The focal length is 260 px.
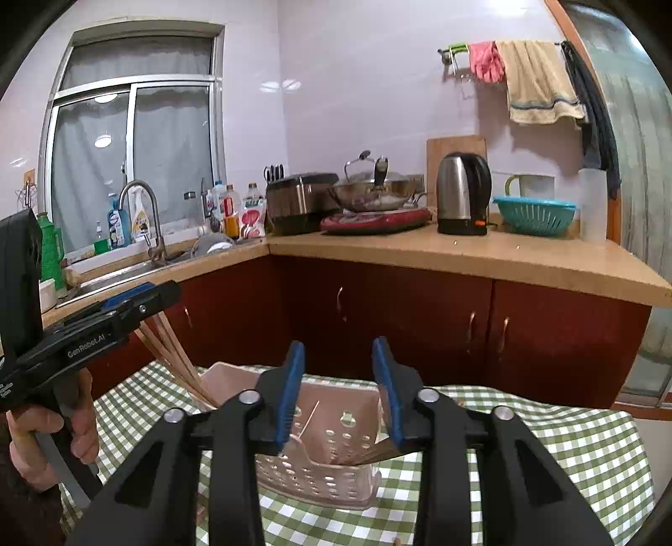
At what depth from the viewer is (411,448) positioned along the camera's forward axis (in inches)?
2.65

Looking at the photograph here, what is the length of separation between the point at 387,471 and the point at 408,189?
0.783 meters

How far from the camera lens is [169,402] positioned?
0.380 m

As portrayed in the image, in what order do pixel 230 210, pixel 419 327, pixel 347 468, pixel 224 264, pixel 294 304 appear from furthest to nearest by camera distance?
pixel 230 210 > pixel 294 304 > pixel 224 264 > pixel 419 327 > pixel 347 468

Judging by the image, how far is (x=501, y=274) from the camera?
39.7 cm

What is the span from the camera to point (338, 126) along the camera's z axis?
119.1 centimetres

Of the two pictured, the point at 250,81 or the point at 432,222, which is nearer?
the point at 432,222

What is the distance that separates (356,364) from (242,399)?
2.353ft

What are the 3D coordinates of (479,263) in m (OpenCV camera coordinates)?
(0.259, -0.036, 0.423)

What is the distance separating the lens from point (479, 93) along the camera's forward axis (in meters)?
0.686

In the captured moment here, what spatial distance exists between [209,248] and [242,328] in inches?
13.36

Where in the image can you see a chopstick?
(378, 453)

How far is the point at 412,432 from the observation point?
6.7 centimetres

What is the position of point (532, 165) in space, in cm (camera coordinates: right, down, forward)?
(71.2, -43.3, 66.6)

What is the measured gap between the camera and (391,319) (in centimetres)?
62.2

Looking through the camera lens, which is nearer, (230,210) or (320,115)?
(230,210)

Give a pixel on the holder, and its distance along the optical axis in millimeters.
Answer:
(336, 428), 233 millimeters

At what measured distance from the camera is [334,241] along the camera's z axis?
0.720m

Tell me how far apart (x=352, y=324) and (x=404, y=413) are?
2.132ft
